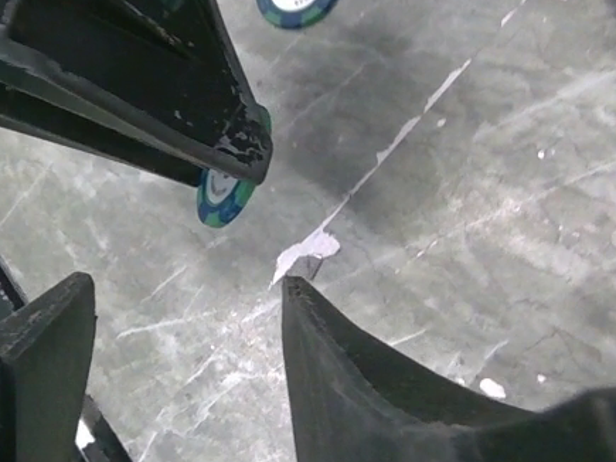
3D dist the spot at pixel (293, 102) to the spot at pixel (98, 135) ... 107 millimeters.
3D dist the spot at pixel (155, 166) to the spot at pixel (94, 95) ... 66 millimeters.
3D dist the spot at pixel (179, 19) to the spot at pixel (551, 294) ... 151 millimeters.
